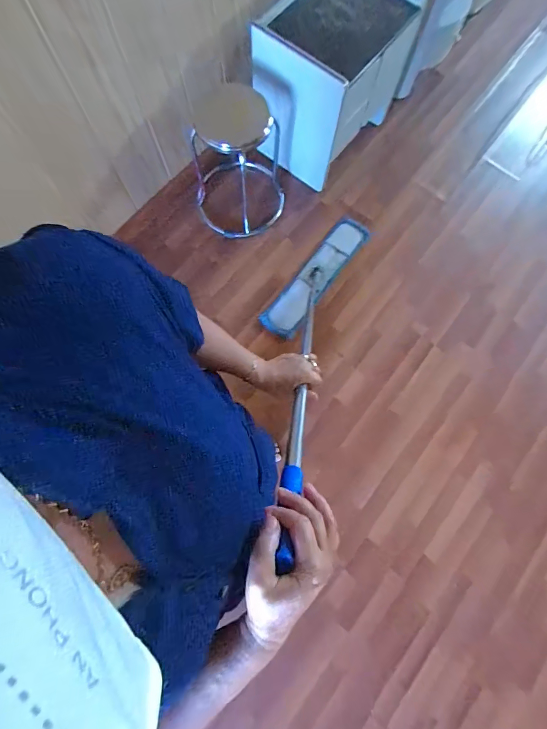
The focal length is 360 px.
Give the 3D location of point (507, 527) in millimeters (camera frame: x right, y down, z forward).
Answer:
(831, 578, 1269)

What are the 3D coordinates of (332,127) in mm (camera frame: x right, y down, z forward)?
(218, -874, 1317)

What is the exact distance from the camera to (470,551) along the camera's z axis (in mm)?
1298

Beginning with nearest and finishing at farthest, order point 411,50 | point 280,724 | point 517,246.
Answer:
point 280,724, point 411,50, point 517,246

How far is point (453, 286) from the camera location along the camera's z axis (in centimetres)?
143.1

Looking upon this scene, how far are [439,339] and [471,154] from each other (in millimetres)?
870

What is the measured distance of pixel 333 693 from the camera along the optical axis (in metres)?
1.190

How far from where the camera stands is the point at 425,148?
1.525 meters

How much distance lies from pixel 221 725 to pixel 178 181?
6.364 feet

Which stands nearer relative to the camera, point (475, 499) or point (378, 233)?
point (475, 499)

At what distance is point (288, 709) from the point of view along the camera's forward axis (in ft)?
3.878

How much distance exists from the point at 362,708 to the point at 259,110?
2088 mm

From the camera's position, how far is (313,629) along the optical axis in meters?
1.248

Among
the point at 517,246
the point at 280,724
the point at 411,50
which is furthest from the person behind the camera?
the point at 517,246

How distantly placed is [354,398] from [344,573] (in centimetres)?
64.1

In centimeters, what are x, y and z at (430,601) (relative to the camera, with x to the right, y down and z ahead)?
(55.6, 84.2, 126.7)

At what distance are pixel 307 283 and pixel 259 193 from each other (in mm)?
424

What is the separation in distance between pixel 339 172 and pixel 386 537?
1.508 metres

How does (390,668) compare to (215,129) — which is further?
(215,129)

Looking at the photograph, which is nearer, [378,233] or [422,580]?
[422,580]

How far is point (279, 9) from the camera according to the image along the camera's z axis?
114.9 centimetres

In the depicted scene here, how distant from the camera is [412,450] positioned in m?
1.316

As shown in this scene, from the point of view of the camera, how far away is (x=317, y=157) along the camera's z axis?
145.0cm
